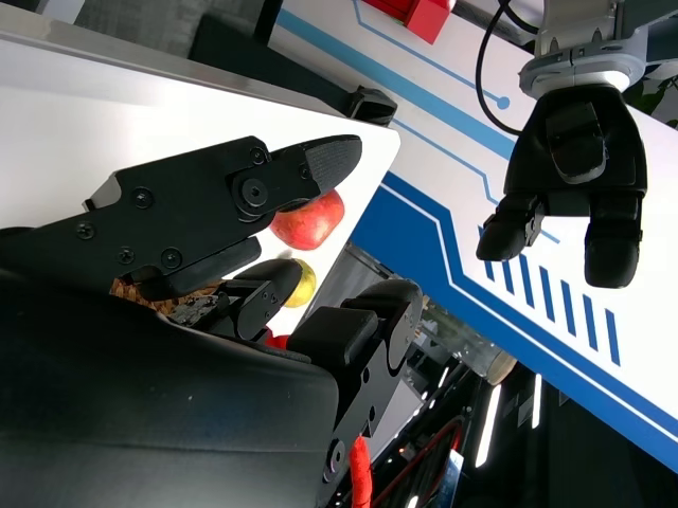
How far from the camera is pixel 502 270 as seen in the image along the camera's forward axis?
2.957 ft

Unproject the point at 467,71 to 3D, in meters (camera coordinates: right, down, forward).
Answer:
(0.245, -0.363, 0.810)

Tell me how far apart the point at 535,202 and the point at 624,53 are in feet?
0.340

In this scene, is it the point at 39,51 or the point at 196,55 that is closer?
the point at 39,51

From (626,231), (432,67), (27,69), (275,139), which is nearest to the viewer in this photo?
(27,69)

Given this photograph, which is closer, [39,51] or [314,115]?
[39,51]

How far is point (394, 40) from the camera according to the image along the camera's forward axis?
857mm

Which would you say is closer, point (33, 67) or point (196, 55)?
point (33, 67)

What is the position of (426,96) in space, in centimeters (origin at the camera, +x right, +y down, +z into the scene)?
(17.4, -33.1, 85.8)

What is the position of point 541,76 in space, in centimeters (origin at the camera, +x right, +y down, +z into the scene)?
(13.6, -12.2, 28.1)

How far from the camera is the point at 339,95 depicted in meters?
0.835

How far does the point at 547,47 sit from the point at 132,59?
0.260m

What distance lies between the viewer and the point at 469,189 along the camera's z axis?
0.872 m

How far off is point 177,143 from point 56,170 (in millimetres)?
75

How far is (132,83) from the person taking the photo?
0.215 m

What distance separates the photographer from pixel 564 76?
0.274m

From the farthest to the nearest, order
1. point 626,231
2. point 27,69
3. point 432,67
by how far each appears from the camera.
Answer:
point 432,67 > point 626,231 > point 27,69

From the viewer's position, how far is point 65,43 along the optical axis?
0.642 ft

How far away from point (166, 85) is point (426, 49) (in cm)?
73.5

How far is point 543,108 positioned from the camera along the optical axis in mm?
289

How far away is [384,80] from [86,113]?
0.782 meters

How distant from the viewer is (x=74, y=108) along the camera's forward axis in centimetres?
19.7

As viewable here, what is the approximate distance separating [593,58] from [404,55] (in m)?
0.668
